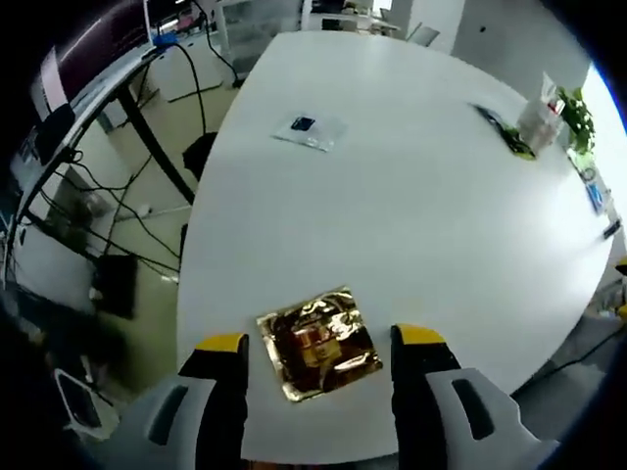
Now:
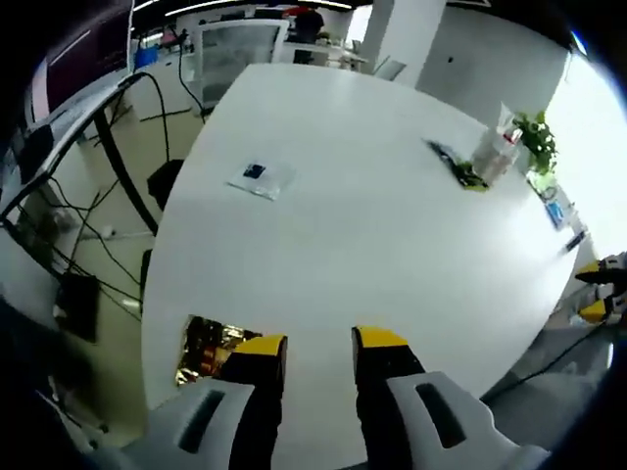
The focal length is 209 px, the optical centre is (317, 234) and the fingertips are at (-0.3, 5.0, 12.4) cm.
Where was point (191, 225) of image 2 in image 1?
[236, 181]
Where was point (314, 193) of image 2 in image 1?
[370, 146]
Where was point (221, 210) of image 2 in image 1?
[270, 162]
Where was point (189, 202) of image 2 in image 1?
[234, 155]
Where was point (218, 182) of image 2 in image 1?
[265, 136]
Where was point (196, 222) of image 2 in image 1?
[241, 177]
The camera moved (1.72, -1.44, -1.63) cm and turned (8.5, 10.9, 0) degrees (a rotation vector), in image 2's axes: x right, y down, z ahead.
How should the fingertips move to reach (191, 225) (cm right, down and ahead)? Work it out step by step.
Same point in image 1: (236, 181)
Lens distortion: too large to triangulate
Depth ≈ 17.7 cm
Right of the camera ≈ -12.3 cm
Down from the camera ≈ -0.9 cm
Offset = (right, down, depth) - fingertips = (-12.3, -0.9, 17.7) - (-0.3, 5.0, 12.4) = (-12.0, -5.9, 5.3) cm
Between the fingers? no
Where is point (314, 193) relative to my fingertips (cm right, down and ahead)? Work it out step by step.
Same point in image 1: (370, 146)
Lens distortion: too large to triangulate
Depth ≈ 22.6 cm
Right of the camera ≈ -0.2 cm
Down from the camera ≈ -4.6 cm
Offset = (right, down, depth) - fingertips = (-0.2, -4.6, 22.6) - (-0.3, 5.0, 12.4) = (0.1, -9.6, 10.2) cm
Between the fingers? no
